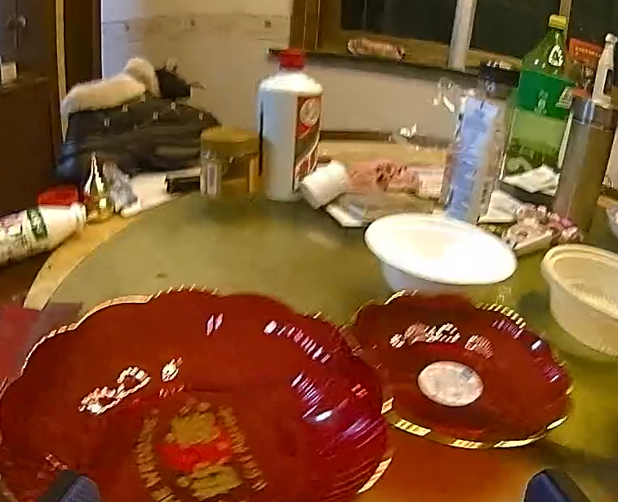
The surface at (321, 183) to the surface at (148, 86), how far?
It's about 0.332 meters.

Estimate how far from the lens the surface at (530, 376) is.
Estimated at 0.320 meters.

Let me know the depth of the surface at (123, 61).
It's 1.872 meters away.

At what distance from the camera does the surface at (148, 86) appear?
It's about 0.713 meters away.

What's the z-distance of the surface at (321, 183) from the camera?
Roughly 0.596 meters.

